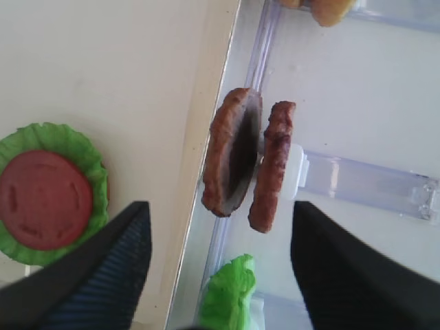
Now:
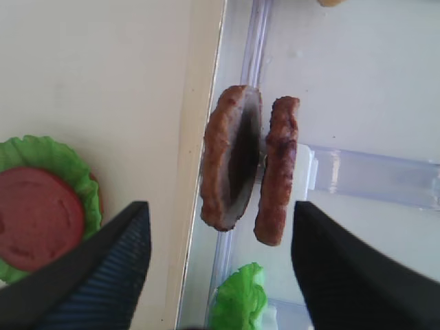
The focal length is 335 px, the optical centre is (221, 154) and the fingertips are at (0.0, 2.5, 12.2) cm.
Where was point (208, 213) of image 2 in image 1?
[209, 197]
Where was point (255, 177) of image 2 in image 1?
[251, 177]
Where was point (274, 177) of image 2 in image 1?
[269, 166]
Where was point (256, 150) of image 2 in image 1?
[254, 151]
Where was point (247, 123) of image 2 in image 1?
[248, 122]
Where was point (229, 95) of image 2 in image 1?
[234, 95]
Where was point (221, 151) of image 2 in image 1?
[224, 141]
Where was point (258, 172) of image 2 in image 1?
[255, 173]
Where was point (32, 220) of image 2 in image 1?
[44, 200]
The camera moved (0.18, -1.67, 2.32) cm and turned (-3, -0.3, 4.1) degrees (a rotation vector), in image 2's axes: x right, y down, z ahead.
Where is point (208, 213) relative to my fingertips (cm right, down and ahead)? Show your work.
In image 1: (209, 197)
Lens distortion: small
Corrected for the turn = (209, 197) rotated by (3, 0.3, -4.1) degrees = (213, 180)
Disparity in y = 180 - 213 = -33 px
Pixels from centre = 180 - 154 = 26 px
Depth = (focal length × move down - pixels from centre × move ahead) / disparity = (335 × (-1.67) - 26 × 2.32) / (-33) = (-559.45 - 60.32) / (-33) = -619.77 / (-33) = 18.8 cm
Right of the camera = (x - centre x) × depth / focal length = (208 - 221) × 18.8 / 335 = -0.7 cm
Down from the camera = (y - centre y) × depth / focal length = (213 - 154) × 18.8 / 335 = 3.3 cm
From the fingertips = (right, down, depth) - fingertips = (-0.7, 3.3, 18.8) - (0.0, 2.5, 12.2) = (-0.7, 0.8, 6.6) cm
Between the fingers? no
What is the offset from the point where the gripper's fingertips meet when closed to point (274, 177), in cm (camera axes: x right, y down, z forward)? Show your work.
In image 1: (269, 166)
Lens distortion: small
Corrected for the turn = (269, 166) rotated by (3, 0.3, -4.1) degrees = (271, 145)
Disparity in y = 145 - 177 = -32 px
Pixels from centre = 145 - 154 = -9 px
Depth = (focal length × move down - pixels from centre × move ahead) / disparity = (335 × (-1.67) - (-9) × 2.32) / (-32) = (-559.45 - (-20.88)) / (-32) = -538.57 / (-32) = 16.8 cm
Right of the camera = (x - centre x) × depth / focal length = (274 - 221) × 16.8 / 335 = 2.7 cm
Down from the camera = (y - centre y) × depth / focal length = (177 - 154) × 16.8 / 335 = 1.2 cm
From the fingertips = (right, down, depth) - fingertips = (2.7, 1.2, 16.8) - (0.0, 2.5, 12.2) = (2.7, -1.3, 4.6) cm
Between the fingers? no
